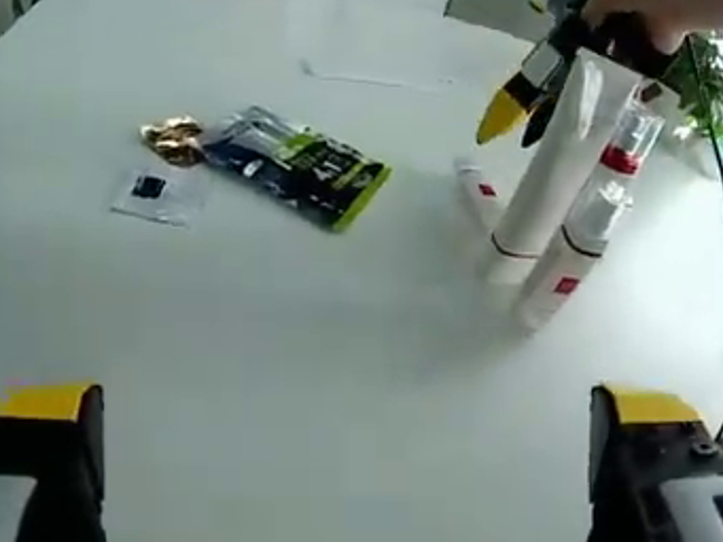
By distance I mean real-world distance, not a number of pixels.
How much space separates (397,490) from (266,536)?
6.9cm

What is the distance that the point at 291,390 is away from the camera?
0.763 feet

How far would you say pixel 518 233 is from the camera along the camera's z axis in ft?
0.996

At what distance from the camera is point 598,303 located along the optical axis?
1.173 feet

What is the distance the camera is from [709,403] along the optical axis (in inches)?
11.78

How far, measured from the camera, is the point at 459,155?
0.476 metres

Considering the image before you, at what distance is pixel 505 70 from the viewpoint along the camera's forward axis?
83.3 cm

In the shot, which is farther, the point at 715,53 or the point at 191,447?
the point at 715,53

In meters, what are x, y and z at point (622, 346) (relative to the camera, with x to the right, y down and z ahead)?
(0.215, 0.071, 0.326)

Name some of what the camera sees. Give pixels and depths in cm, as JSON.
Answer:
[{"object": "round white table", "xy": [194, 360], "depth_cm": 22.6}, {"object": "paper sheet", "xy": [376, 75], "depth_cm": 59.1}, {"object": "green packet", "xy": [304, 166], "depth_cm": 37.1}, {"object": "small card", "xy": [155, 193], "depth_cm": 30.2}, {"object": "potted plant", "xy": [709, 85], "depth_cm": 71.8}]

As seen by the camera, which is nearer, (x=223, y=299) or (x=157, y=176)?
(x=223, y=299)

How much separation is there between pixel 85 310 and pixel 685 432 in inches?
10.63

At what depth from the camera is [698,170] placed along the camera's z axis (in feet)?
2.695

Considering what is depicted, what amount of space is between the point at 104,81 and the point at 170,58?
106 mm

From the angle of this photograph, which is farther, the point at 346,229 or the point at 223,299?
the point at 346,229

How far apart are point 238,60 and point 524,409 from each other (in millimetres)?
504

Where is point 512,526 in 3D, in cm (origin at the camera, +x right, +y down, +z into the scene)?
(8.0, 14.1, 20.4)

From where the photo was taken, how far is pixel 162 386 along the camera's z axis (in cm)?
21.0
